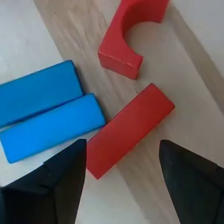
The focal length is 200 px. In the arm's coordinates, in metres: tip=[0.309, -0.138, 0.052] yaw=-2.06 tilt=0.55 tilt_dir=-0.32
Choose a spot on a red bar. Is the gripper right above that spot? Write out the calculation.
Red bar: at (130, 129)
Going straight down, the gripper lands at: (125, 149)
Gap right in the image ≈ 0.004 m
Gap up in the image ≈ 0.014 m
Image right, in the arm's axes = (cos(yaw), sin(yaw)) = (cos(-2.06), sin(-2.06)) = (-0.470, -0.883)
Image up, in the arm's axes = (-sin(yaw), cos(yaw)) = (0.883, -0.470)
Move = gap right × image right + gap up × image up = 0.004 × (-0.470, -0.883) + 0.014 × (0.883, -0.470) = (0.010, -0.010) m
New position = tip + move = (0.309, -0.138) + (0.010, -0.010) = (0.319, -0.148) m
Distance to move = √(0.010² + (-0.010)²) = 0.014 m
Lined up (within 0.02 m)? 0.014 < 0.02, so yes
